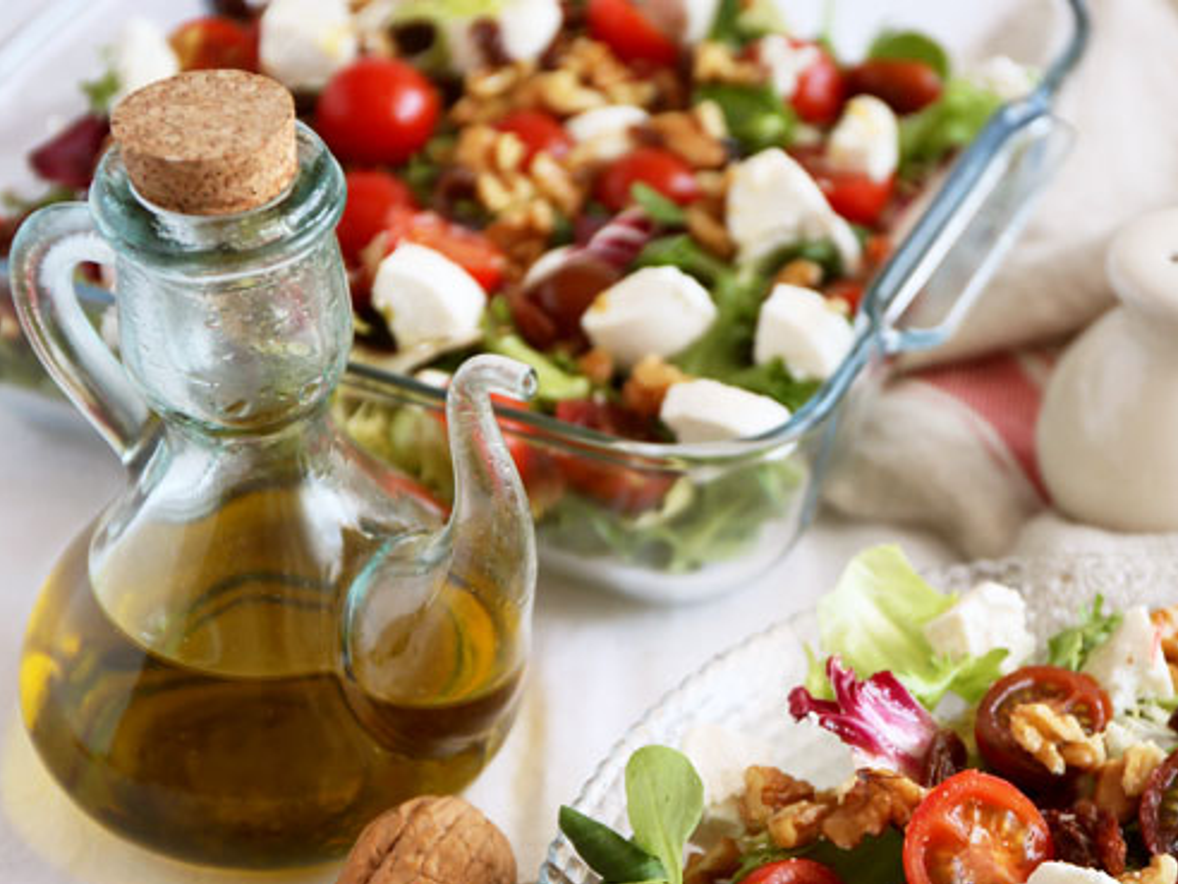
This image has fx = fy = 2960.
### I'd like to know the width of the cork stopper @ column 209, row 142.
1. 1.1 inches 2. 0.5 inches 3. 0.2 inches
1

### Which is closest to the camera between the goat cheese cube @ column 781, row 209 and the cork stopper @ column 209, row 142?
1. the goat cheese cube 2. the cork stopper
2

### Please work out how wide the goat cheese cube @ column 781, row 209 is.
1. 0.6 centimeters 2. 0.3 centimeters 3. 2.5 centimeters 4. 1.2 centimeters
3

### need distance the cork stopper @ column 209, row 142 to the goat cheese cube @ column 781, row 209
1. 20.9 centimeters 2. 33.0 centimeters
1

